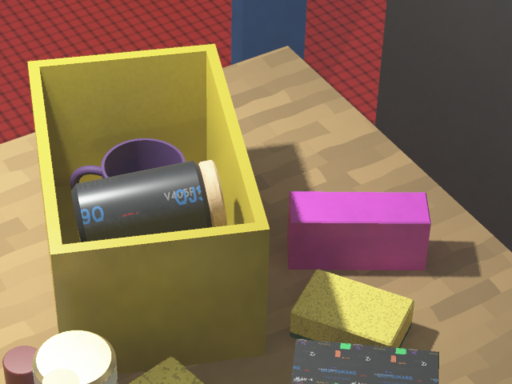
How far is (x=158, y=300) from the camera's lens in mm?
1313

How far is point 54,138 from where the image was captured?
1.530 m

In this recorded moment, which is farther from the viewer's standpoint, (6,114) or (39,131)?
(6,114)

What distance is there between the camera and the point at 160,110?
153.2 centimetres

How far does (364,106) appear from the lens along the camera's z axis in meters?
3.162

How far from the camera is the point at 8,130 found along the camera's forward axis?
121.01 inches

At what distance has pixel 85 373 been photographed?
4.013ft

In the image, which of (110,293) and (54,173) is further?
(54,173)

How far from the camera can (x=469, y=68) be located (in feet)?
5.759

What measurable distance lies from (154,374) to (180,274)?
101 millimetres

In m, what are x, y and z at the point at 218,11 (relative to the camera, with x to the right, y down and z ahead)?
(-0.094, -0.445, 3.443)

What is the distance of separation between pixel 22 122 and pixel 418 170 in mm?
1645

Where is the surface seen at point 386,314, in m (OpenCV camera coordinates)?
(0.130, 0.121, 1.386)

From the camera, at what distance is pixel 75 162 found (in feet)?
5.108

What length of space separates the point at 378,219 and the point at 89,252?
33.5 centimetres

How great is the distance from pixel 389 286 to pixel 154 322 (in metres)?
0.274
